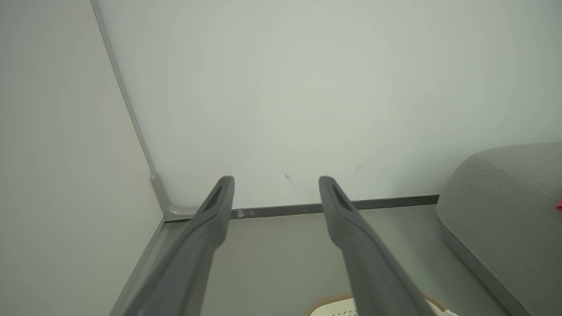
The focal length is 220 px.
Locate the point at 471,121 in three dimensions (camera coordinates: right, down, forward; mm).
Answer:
(711, -177, 761)

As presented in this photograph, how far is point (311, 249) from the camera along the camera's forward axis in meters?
0.776

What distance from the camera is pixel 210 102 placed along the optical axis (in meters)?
0.732

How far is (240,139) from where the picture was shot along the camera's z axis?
792 millimetres

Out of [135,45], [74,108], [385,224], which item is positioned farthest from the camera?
[385,224]

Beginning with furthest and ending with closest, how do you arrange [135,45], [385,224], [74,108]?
[385,224]
[135,45]
[74,108]

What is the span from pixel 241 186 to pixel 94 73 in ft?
1.947

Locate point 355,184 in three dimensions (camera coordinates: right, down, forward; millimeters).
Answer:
(312, 64, 890)

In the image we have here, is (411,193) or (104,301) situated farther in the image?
(411,193)

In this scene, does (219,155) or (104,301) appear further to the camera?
(219,155)

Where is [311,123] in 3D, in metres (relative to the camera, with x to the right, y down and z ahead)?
(0.108, -0.163, 0.768)

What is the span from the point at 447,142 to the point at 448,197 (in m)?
0.262

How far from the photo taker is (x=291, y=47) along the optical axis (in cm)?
65.4

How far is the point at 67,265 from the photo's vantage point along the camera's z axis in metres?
0.444

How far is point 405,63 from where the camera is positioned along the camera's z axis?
0.667 m

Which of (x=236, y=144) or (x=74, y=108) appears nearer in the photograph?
(x=74, y=108)

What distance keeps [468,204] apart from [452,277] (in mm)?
246

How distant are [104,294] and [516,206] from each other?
103.6 cm

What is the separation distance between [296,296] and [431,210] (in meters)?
0.700

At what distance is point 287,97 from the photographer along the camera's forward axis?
725 millimetres

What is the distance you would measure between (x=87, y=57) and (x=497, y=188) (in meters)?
1.150

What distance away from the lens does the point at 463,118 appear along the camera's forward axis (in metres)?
0.756

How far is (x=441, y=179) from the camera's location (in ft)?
2.907
